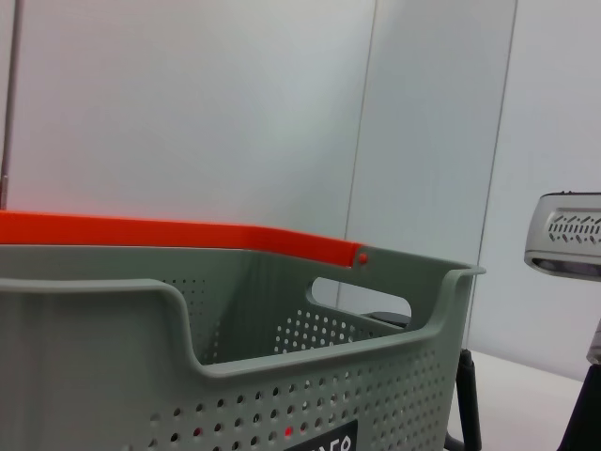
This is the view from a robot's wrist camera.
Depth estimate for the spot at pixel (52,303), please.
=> Around 18.7 centimetres.
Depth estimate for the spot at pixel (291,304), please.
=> Around 54.3 centimetres.
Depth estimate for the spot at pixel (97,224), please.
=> Around 45.5 centimetres.
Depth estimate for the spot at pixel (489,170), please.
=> Around 96.0 centimetres.
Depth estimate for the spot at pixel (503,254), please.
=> Around 95.1 centimetres.
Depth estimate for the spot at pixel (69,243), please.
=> Around 44.0 centimetres.
